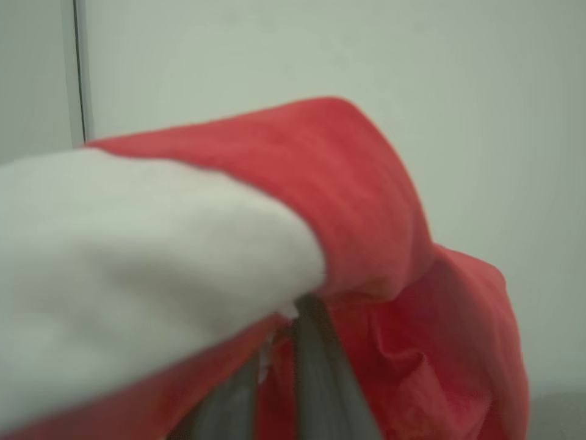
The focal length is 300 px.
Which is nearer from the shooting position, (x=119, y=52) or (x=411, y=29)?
(x=411, y=29)

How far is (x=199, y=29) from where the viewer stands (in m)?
0.536

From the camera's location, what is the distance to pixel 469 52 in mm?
418

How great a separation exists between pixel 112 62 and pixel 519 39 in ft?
2.344

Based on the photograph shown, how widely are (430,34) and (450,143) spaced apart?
0.502ft

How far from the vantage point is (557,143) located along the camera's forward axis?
40.4 cm

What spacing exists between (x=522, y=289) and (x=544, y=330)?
0.078 metres

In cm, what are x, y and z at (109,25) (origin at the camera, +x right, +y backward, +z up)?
(-36.7, -59.6, 38.9)

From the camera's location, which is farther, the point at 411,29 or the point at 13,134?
the point at 13,134

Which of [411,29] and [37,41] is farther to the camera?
[37,41]

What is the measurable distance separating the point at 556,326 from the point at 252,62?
25.54 inches

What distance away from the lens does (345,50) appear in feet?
1.536

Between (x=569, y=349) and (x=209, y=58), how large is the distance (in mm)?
768

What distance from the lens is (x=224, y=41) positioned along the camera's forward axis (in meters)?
0.526

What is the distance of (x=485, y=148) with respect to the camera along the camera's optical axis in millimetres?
435

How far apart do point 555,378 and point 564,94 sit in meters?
0.430

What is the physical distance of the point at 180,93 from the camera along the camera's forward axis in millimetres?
576

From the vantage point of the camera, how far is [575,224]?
413mm

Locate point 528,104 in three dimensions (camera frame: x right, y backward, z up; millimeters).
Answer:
(321, -407, 157)

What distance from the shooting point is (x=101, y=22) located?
0.604 m

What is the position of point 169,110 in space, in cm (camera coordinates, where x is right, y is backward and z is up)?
(-24.5, -59.5, 21.6)
